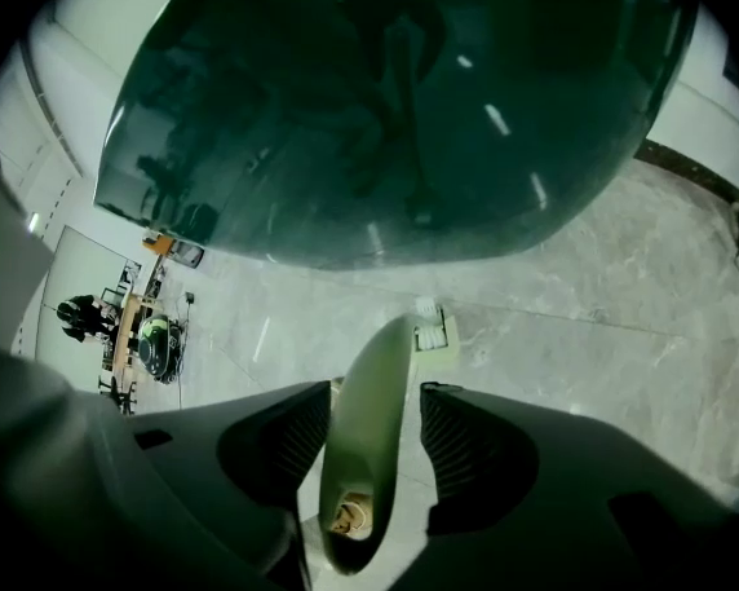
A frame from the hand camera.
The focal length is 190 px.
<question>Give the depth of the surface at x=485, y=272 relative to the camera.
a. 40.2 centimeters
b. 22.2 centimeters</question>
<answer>a.</answer>
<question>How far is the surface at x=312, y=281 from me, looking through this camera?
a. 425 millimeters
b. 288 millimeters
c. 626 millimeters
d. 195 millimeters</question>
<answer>c.</answer>
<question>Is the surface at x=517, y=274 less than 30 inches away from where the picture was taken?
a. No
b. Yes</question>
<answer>b.</answer>
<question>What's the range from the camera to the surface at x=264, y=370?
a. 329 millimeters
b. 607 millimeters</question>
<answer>b.</answer>
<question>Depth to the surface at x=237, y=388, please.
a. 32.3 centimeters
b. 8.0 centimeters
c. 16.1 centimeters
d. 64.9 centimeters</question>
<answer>d.</answer>
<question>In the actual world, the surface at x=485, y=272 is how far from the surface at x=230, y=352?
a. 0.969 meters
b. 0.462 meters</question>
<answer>a.</answer>
